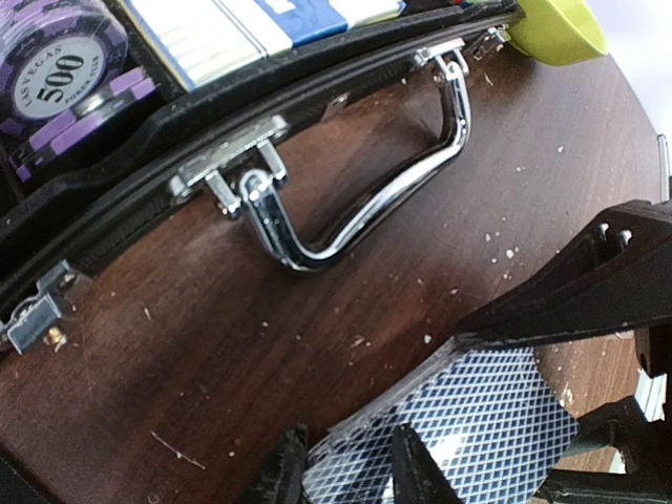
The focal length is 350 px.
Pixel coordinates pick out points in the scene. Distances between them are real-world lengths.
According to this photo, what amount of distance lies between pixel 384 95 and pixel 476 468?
0.466 feet

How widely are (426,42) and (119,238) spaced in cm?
11.4

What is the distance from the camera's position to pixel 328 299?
4.28 inches

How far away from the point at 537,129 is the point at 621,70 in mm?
386

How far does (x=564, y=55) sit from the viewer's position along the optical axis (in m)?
0.17

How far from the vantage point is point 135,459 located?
0.248 feet

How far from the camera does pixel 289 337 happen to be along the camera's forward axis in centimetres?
10.1

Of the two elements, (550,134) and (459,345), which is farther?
(550,134)

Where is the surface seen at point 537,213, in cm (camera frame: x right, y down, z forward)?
(9.9, -2.5, 16.5)

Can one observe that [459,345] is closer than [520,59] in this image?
Yes

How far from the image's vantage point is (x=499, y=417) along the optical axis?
0.332 feet

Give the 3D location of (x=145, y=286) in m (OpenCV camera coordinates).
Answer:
(-0.055, 0.007, 0.086)

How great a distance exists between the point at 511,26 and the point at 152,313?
0.23 meters

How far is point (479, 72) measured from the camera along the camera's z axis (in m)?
0.17

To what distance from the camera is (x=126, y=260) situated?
85 mm

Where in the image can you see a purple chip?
(63, 63)

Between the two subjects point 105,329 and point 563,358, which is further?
point 563,358

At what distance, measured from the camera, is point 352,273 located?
11.4 cm
